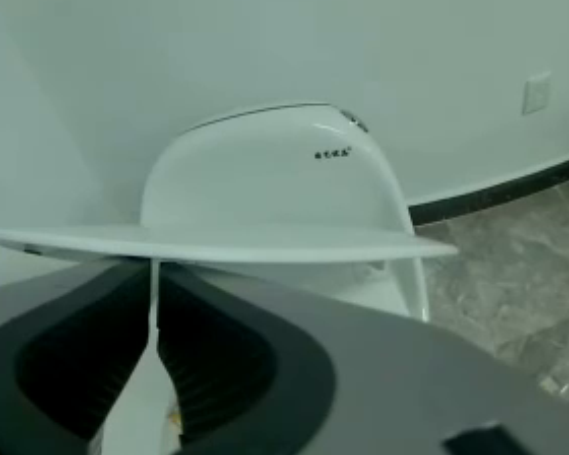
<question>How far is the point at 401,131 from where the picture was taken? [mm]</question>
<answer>about 720mm</answer>
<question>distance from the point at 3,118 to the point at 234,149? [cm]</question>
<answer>about 59.1cm</answer>
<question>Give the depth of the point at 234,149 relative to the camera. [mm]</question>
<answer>about 403mm</answer>
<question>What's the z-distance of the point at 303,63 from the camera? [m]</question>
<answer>about 0.591m</answer>
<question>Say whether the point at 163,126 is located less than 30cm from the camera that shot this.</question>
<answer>no</answer>
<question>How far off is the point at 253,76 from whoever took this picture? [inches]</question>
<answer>about 23.9in</answer>
